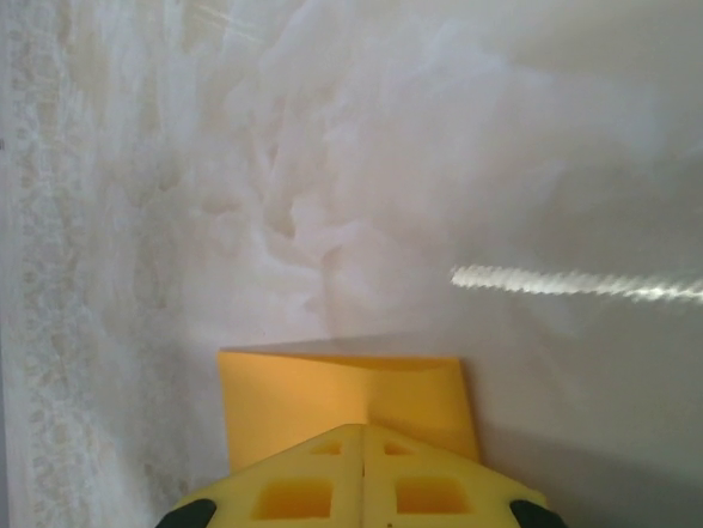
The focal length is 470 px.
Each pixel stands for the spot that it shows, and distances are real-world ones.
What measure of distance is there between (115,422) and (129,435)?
0.020 m

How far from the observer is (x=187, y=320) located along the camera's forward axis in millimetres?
165

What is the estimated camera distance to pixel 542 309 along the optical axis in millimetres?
72

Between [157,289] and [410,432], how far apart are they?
13.1 cm

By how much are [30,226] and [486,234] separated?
1.307 ft

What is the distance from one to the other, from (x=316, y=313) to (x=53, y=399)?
0.312 meters

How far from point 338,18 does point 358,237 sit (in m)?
0.048

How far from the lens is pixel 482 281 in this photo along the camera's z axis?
0.079m

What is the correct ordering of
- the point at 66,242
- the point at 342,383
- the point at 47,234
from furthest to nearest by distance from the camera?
the point at 47,234
the point at 66,242
the point at 342,383

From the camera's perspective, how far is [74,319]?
0.280 m

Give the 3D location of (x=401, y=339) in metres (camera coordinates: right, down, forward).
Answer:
(0.010, 0.015, 0.093)

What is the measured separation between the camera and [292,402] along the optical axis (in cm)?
12.0

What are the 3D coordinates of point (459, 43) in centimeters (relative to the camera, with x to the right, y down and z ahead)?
(1.9, -3.8, 8.1)

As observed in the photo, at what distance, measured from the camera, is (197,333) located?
6.26 inches

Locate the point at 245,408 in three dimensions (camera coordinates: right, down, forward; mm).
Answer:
(-31, 43, 138)

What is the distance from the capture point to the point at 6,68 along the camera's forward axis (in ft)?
1.363

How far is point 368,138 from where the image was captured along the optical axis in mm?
98

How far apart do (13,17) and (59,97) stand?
0.540 ft

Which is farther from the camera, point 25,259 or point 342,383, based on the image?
point 25,259

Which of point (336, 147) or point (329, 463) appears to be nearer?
point (329, 463)

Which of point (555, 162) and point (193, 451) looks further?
point (193, 451)

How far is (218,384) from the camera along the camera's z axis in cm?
15.0

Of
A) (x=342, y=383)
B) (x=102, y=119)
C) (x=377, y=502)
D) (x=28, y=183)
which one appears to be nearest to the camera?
(x=377, y=502)
